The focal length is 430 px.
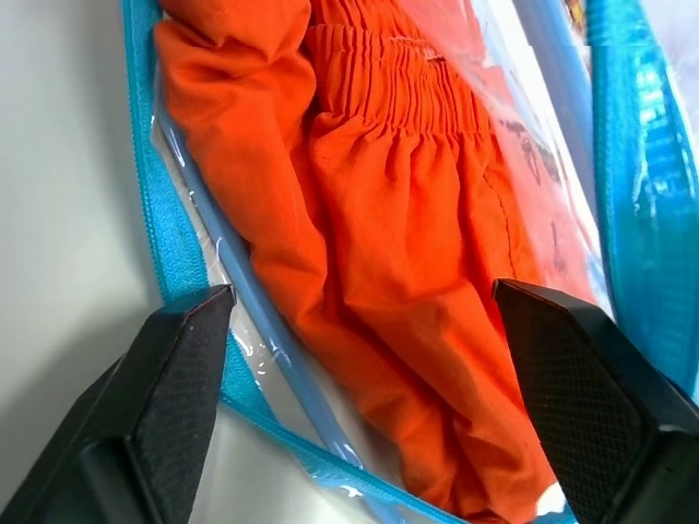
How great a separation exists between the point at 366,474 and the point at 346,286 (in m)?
0.047

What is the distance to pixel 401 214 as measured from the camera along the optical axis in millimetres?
120

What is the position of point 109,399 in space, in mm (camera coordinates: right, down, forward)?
(-33, 20, 60)

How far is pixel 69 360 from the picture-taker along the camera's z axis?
83mm

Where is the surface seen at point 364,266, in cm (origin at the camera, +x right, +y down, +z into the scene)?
(0.5, 0.2, 10.8)

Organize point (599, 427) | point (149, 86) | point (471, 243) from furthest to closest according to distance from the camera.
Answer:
point (471, 243)
point (149, 86)
point (599, 427)

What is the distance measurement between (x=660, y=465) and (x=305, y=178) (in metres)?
0.092

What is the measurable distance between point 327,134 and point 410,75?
4.3cm

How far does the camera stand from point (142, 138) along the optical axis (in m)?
0.092

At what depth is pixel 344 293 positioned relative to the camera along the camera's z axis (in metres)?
0.108

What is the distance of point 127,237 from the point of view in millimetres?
95

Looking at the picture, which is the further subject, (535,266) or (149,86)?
(535,266)

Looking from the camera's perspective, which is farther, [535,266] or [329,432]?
[535,266]

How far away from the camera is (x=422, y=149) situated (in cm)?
13.7

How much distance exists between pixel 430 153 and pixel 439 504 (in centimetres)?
10.5

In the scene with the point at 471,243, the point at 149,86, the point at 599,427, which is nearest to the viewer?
the point at 599,427

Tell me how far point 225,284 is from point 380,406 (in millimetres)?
50

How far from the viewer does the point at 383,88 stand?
0.130 m

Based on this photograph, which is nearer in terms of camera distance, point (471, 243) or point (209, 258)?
point (209, 258)

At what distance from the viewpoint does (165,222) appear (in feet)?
0.305

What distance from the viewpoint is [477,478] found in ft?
0.387

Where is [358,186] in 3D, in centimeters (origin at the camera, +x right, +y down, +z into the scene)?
(0.4, -1.9, 11.4)

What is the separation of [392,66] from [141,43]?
0.241ft
